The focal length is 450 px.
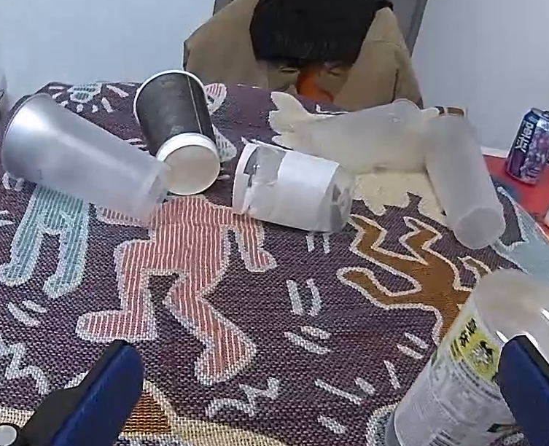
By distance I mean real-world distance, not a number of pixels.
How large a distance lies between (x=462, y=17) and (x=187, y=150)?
1554mm

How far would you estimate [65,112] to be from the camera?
38.1 cm

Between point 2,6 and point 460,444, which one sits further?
point 2,6

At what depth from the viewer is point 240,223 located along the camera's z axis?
1.374 ft

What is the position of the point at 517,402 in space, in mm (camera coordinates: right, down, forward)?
(60, 46, 94)

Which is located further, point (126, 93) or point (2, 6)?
point (2, 6)

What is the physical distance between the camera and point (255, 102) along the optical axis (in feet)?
1.959

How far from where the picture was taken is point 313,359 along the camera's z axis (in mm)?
303

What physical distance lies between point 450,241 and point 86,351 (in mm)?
366

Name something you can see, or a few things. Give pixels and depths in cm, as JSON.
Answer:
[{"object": "coat", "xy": [312, 42], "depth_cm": 102.0}]

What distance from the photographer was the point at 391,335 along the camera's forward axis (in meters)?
0.332

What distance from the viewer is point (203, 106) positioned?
1.531 ft

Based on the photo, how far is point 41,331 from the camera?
27.6 cm

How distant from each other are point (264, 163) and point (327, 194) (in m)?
0.062

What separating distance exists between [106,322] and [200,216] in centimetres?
15.1

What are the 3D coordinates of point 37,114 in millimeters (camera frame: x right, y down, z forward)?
(-218, -97, 361)

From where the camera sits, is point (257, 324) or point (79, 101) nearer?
point (257, 324)

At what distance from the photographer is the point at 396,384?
0.962ft
